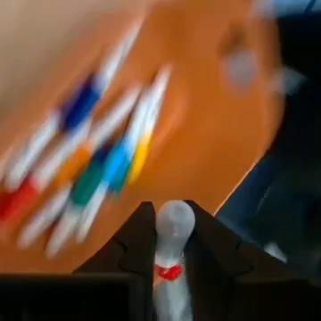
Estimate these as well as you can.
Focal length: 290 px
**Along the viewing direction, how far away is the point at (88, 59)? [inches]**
7.0 inches

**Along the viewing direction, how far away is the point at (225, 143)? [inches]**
9.2 inches

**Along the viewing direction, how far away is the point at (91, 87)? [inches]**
7.1 inches

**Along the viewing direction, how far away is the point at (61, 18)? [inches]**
6.3 inches

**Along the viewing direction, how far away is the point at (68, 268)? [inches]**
8.4 inches

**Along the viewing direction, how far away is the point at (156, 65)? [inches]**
8.4 inches

